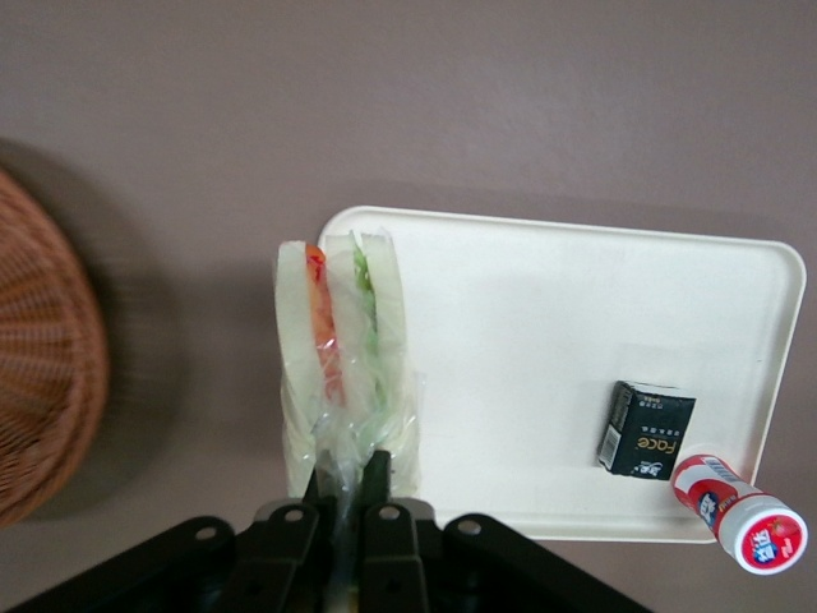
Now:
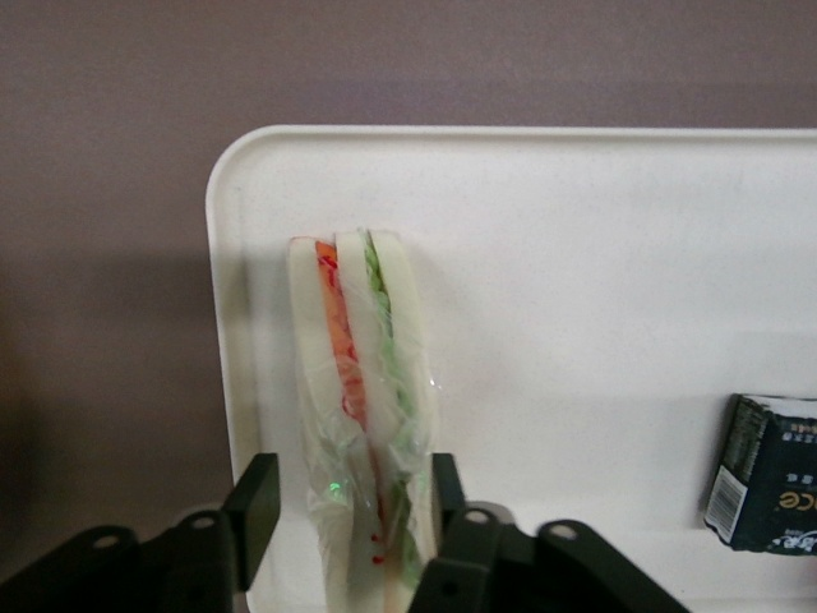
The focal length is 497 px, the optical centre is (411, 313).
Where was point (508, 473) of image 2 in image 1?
[480, 422]
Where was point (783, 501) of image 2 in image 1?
[639, 443]
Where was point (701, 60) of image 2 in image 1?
[602, 188]
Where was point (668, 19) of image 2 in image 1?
[585, 165]
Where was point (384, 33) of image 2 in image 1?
[428, 159]
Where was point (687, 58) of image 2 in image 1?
[595, 186]
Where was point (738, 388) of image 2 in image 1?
[621, 377]
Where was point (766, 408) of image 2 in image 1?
[632, 387]
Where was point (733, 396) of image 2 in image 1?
[618, 382]
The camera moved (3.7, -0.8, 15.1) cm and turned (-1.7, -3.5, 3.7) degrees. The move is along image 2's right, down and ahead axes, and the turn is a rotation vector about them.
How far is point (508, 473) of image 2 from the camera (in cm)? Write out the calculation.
Same point in image 1: (480, 422)
Lens distortion: small
Corrected for the turn = (480, 422) rotated by (1.7, 3.5, -3.7) degrees = (517, 402)
Shift in y = 402 - 473 = -71 px
Pixels from centre = 402 - 313 = 89 px
Depth = (focal length · move down - pixels from centre · move ahead) / shift = (497 · (-0.8) - 89 · 15.1) / (-71) = (-397.6 - 1343.9) / (-71) = -1741.5 / (-71) = 24.5 cm
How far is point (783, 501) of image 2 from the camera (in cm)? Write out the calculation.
Same point in image 1: (639, 443)
Lens distortion: small
Corrected for the turn = (639, 443) rotated by (1.7, 3.5, -3.7) degrees = (683, 415)
Shift in x = 683 - 783 = -100 px
Pixels from centre = 683 - 411 = 272 px
Depth = (focal length · move right - pixels from centre · move ahead) / shift = (497 · 3.7 - 272 · 15.1) / (-100) = (1838.9 - 4107.2) / (-100) = -2268.3 / (-100) = 22.7 cm
